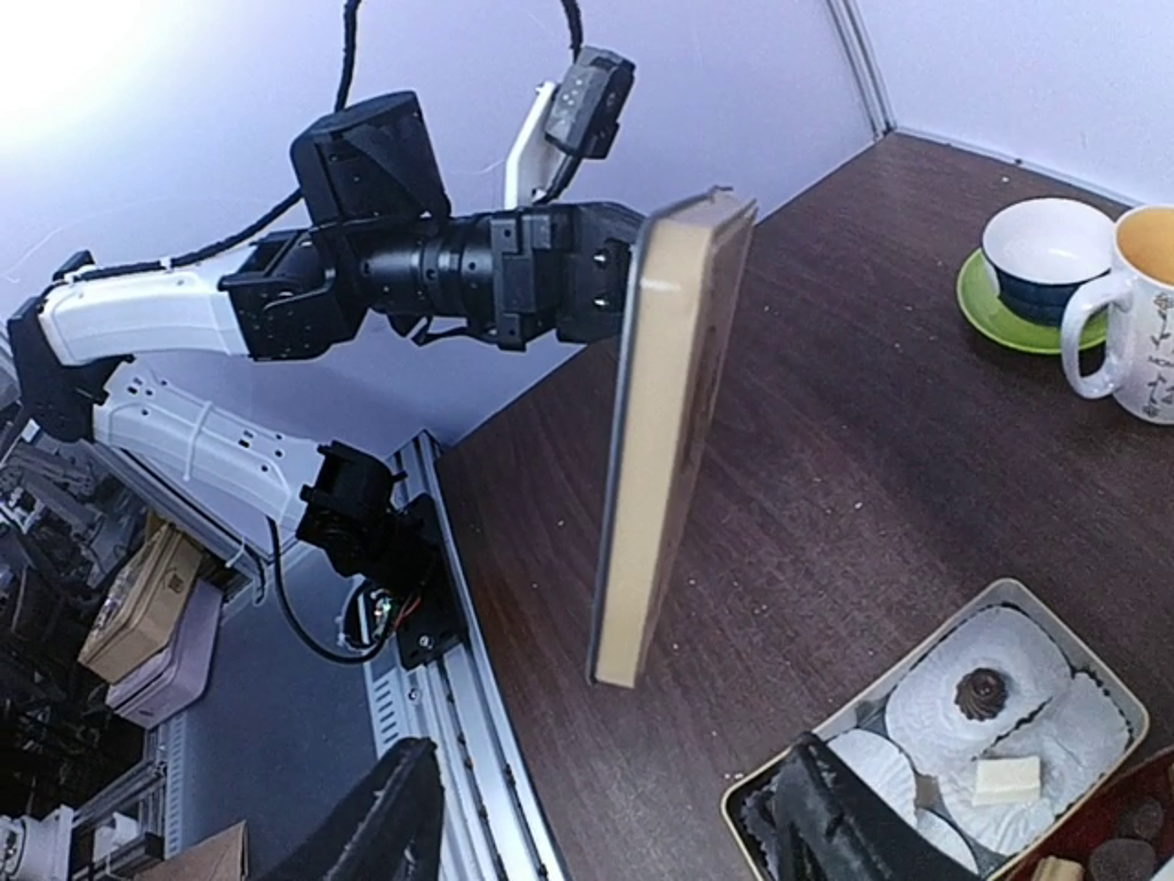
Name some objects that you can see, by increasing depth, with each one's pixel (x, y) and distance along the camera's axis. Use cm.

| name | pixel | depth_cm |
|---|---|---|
| dark brown knob | [982, 694] | 25.6 |
| blue and white bowl | [1037, 254] | 39.6 |
| green plate | [978, 301] | 42.4 |

